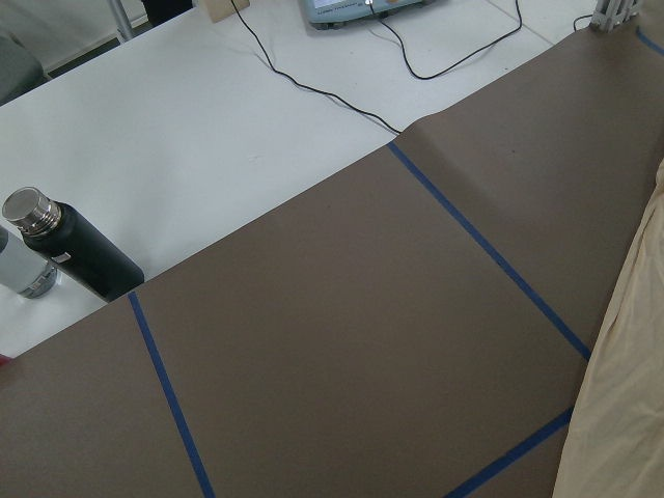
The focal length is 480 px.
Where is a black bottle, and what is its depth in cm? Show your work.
Position in the image: (54, 228)
Edges: (57, 265), (87, 222)
Apparent span = √((87 - 57)² + (265 - 222)²) = 52 px
Real span ≈ 6.4 cm
Depth = focal length × real span / apparent span = 480 × 6.4 / 52 = 59.1 cm
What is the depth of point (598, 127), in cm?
63.2
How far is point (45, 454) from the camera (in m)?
0.532
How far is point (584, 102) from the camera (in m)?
0.655
